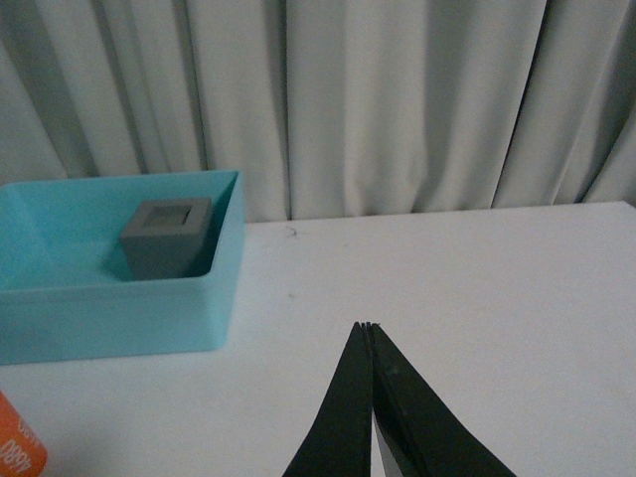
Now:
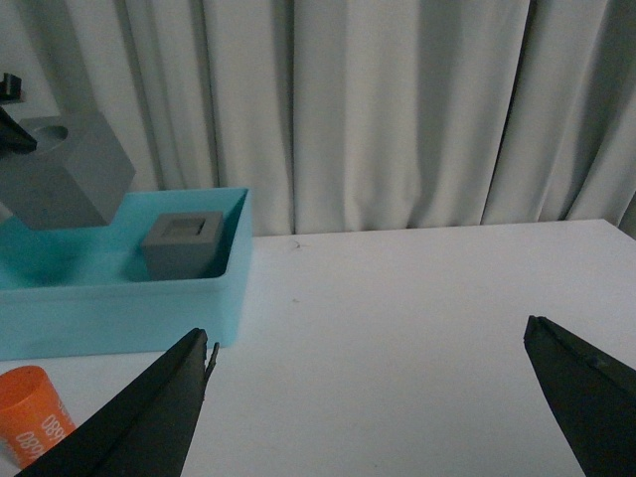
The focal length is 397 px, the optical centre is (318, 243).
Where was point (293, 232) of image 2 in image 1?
[289, 217]
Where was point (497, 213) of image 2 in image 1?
[510, 195]
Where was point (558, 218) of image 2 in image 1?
[575, 200]
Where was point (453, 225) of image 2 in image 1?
[463, 208]
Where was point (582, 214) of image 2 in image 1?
[601, 196]
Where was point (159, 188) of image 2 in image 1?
[141, 172]
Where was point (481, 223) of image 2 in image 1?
[493, 205]
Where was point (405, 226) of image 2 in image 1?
[411, 209]
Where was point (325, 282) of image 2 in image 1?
[324, 275]
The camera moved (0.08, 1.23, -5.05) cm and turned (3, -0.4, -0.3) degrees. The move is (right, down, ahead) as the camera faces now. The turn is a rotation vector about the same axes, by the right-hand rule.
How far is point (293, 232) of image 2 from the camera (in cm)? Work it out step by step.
Match in image 1: (289, 217)
Lens distortion: small
With the camera's turn undone = (289, 217) rotated by (-3, 0.4, 0.3) degrees = (292, 238)
Disparity in y = 238 − 232 = 6 px, too small to triangulate
Depth by eye ≈ 69.2 cm
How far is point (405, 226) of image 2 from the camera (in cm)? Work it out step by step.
Match in image 1: (411, 209)
Lens distortion: small
With the camera's turn undone = (411, 209) rotated by (-3, 0.4, 0.3) degrees = (414, 230)
Disparity in x = 414 − 405 = 9 px, too small to triangulate
Depth by eye ≈ 70.0 cm
